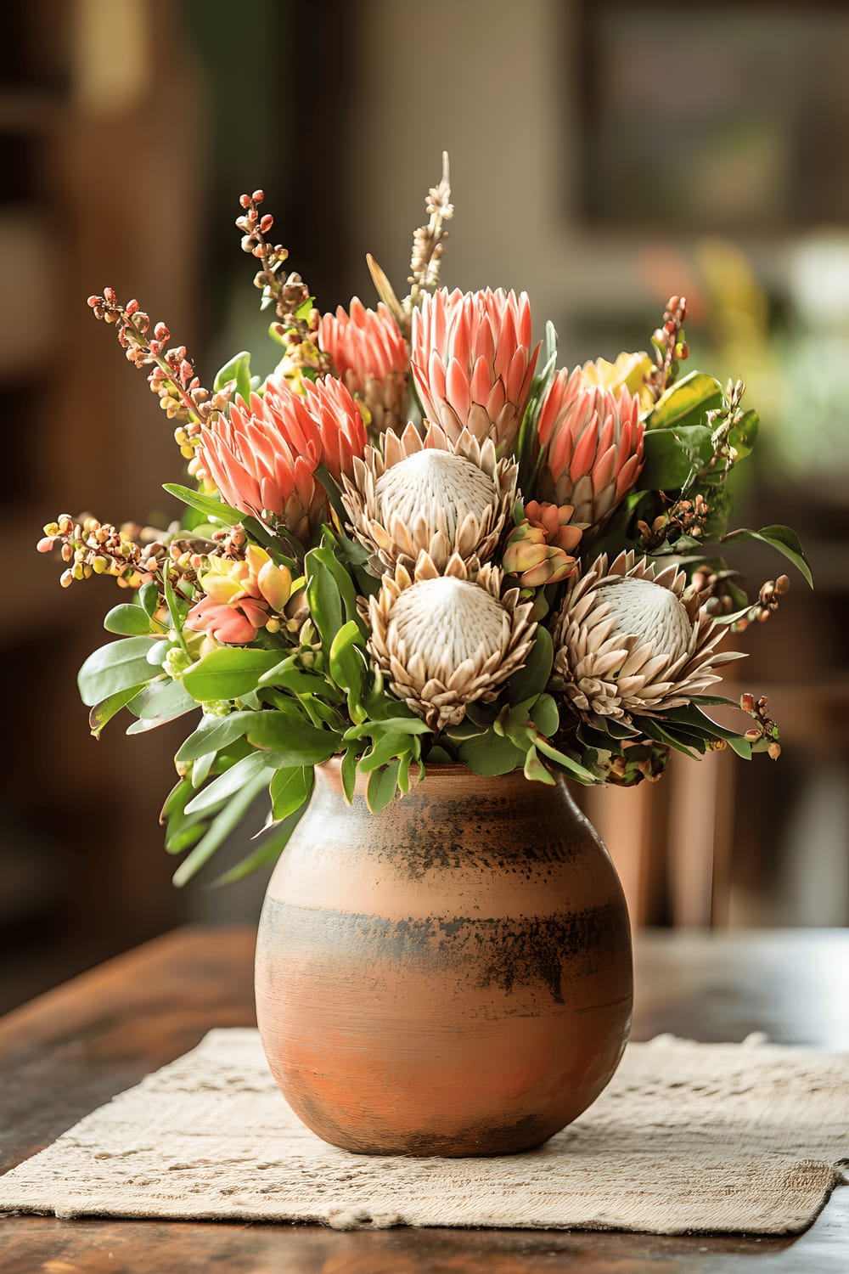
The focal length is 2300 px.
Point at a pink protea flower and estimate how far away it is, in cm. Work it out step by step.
Pixel: (474, 362)
Edge pixels: (464, 295), (499, 455)
Apparent span = √((499 − 464)² + (455 − 295)²) = 164 px
Physical span ≈ 8.5 cm
Distance = focal length × physical span ÷ apparent span = 2300 × 8.5 ÷ 164 = 119.2 cm
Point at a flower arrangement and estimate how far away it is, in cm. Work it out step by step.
Pixel: (420, 552)
Edge pixels: (64, 583), (789, 532)
Apparent span = √((789 − 64)² + (583 − 532)²) = 727 px
Physical span ≈ 37.9 cm
Distance = focal length × physical span ÷ apparent span = 2300 × 37.9 ÷ 727 = 119.9 cm
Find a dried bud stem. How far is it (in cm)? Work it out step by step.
Pixel: (668, 346)
Edge pixels: (655, 400), (678, 297)
Apparent span = √((678 − 655)² + (400 − 297)²) = 106 px
Physical span ≈ 6.0 cm
Distance = focal length × physical span ÷ apparent span = 2300 × 6.0 ÷ 106 = 130.2 cm
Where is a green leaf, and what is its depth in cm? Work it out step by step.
Pixel: (219, 830)
Edge pixels: (176, 884), (265, 771)
Apparent span = √((265 − 176)² + (884 − 771)²) = 144 px
Physical span ≈ 8.7 cm
Distance = focal length × physical span ÷ apparent span = 2300 × 8.7 ÷ 144 = 139.0 cm
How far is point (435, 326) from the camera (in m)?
1.20
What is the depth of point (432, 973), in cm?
117.8
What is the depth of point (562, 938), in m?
1.20
